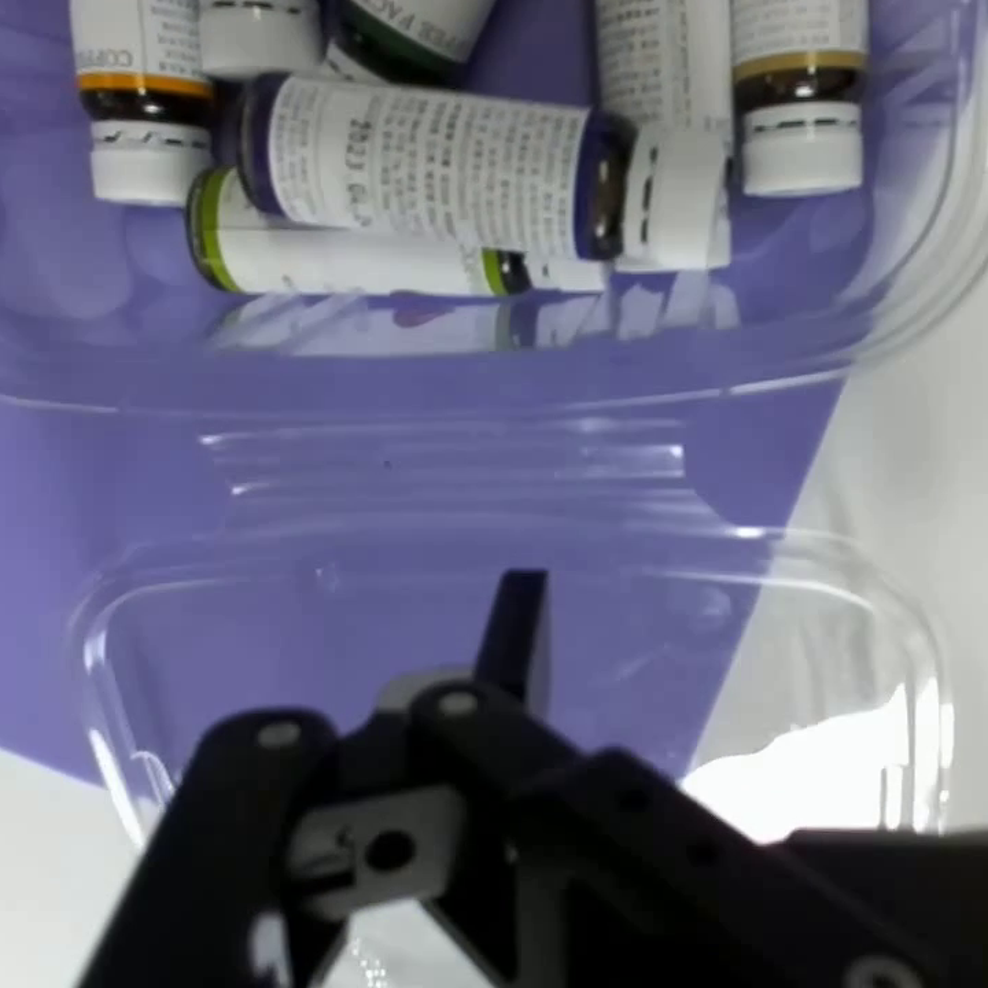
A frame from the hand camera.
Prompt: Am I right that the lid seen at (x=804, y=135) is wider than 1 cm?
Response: Yes.

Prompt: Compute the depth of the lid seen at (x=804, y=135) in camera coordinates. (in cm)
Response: Its depth is about 17.8 cm.

